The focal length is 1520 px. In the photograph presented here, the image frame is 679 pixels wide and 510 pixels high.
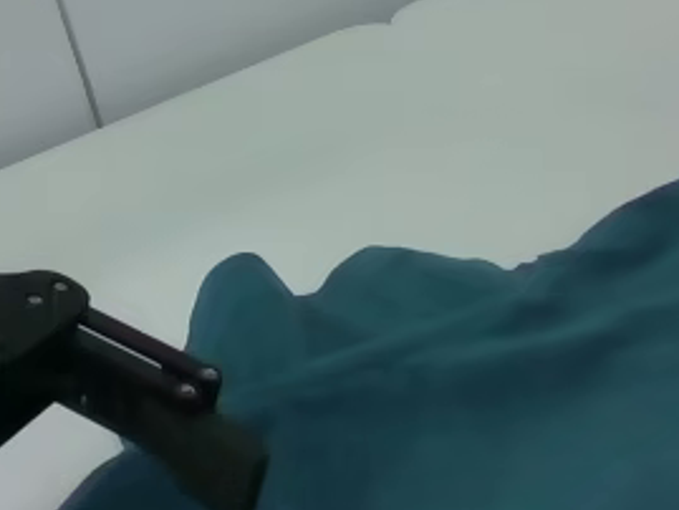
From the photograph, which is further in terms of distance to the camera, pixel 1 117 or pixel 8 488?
pixel 1 117

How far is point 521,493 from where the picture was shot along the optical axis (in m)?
0.457

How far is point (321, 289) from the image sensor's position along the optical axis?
61.8cm

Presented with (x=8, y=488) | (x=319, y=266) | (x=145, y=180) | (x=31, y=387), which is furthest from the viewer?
(x=145, y=180)

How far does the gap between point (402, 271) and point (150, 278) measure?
0.421 ft

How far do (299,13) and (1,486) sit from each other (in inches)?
17.90

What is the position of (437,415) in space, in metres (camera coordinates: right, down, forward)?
(0.032, 0.053, 0.510)

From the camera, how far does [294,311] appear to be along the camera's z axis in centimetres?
58.9

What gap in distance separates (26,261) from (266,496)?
0.289m

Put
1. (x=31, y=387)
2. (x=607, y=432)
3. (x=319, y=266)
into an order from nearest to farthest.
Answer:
(x=31, y=387), (x=607, y=432), (x=319, y=266)

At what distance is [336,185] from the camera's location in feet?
2.354

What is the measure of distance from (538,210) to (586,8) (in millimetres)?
242

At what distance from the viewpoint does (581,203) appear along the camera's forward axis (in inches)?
25.04

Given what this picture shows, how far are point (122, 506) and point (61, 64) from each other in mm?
443

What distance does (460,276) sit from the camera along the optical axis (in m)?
0.599

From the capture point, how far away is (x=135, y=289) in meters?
0.675

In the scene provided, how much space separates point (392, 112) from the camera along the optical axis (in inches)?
30.92

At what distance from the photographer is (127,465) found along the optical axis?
0.500 m

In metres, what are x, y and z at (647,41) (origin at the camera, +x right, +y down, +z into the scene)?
(0.154, -0.108, 0.780)

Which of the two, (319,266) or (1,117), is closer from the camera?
(319,266)

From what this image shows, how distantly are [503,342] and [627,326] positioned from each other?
0.140 ft

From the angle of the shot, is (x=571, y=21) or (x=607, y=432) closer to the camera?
(x=607, y=432)

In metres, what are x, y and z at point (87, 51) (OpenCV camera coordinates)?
(-0.147, -0.119, 0.880)
